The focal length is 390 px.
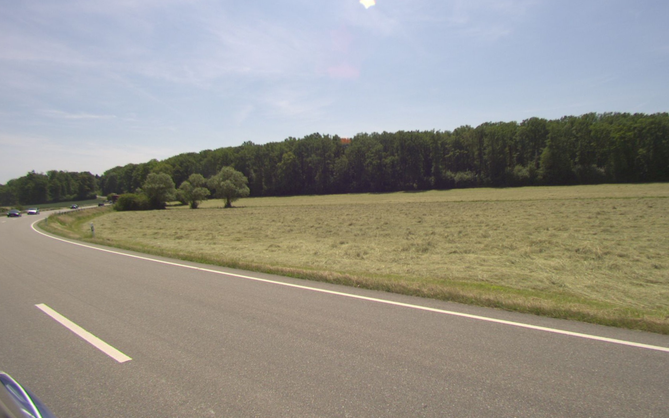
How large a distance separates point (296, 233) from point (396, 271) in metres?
20.0

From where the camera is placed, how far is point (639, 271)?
1089 cm

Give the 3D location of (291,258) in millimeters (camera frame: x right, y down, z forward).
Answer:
(-1926, 2187, 17820)

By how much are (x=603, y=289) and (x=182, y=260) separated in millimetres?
12183

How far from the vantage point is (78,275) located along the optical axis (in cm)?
1007

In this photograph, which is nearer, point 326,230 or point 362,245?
point 362,245

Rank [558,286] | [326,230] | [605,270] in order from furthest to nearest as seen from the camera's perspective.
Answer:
[326,230] → [605,270] → [558,286]

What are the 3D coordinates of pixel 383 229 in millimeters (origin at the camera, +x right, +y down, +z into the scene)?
(3848, 1518, 30443)

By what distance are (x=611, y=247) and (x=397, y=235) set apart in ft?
38.2

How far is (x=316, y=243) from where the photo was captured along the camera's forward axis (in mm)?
24706

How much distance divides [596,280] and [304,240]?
1858 cm

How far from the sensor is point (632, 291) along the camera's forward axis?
950 cm

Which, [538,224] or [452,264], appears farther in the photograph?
[538,224]

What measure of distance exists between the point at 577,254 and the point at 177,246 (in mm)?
23683

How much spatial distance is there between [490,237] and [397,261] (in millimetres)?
9037

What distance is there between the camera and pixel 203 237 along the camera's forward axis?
1304 inches

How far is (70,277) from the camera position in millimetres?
9955

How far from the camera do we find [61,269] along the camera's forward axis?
1163cm

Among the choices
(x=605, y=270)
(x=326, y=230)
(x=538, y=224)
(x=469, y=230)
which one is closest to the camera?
(x=605, y=270)

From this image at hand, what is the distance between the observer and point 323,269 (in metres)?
14.7

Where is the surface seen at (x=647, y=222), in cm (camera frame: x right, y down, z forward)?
(2125, 91, 2623)

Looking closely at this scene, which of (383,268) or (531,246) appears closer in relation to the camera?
(383,268)

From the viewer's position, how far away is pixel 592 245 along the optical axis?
16.8 m
